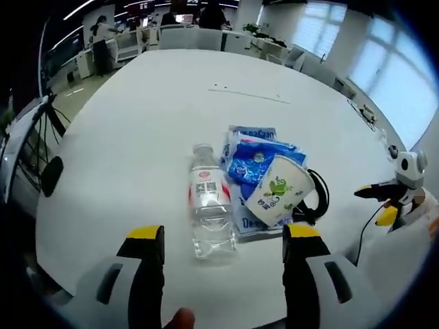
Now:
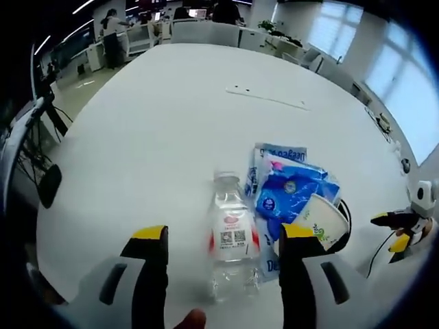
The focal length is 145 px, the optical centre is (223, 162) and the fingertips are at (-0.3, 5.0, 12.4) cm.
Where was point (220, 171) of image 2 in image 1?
[197, 144]
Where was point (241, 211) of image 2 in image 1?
[213, 169]
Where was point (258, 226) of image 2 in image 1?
[232, 188]
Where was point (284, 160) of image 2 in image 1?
[254, 138]
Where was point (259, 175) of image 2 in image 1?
[231, 148]
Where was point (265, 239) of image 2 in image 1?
[239, 200]
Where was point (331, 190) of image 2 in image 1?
[298, 159]
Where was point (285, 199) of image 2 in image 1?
[255, 166]
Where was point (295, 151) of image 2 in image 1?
[264, 131]
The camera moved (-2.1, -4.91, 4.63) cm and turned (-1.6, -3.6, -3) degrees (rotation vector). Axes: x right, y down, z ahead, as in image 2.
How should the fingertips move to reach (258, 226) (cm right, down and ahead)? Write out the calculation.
In image 1: (232, 188)
Lens distortion: too large to triangulate
Depth by eye: about 18.2 cm
Right of the camera: about 4.7 cm
Down from the camera: about 8.7 cm
From the fingertips = (right, down, depth) - fingertips = (4.7, 8.7, 18.2) - (-0.3, 5.0, 12.4) = (5.0, 3.7, 5.8) cm
Between the fingers? no
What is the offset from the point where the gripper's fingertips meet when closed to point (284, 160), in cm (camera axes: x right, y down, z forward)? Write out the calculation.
In image 1: (254, 138)
Lens distortion: small
Corrected for the turn = (254, 138) rotated by (1.6, 3.6, 3) degrees = (265, 135)
Parallax in y = 135 - 160 = -25 px
Pixels from centre = 135 - 162 = -27 px
Depth = (focal length * move down - pixels from centre * move ahead) / parallax = (145 * (-4.91) - (-27) * 4.63) / (-25) = (-711.95 - (-125.01)) / (-25) = -586.94 / (-25) = 23.5 cm
Right of the camera: about 10.4 cm
Down from the camera: about -0.5 cm
From the fingertips = (right, down, depth) - fingertips = (10.4, -0.5, 23.5) - (-0.3, 5.0, 12.4) = (10.7, -5.5, 11.1) cm
Between the fingers? no
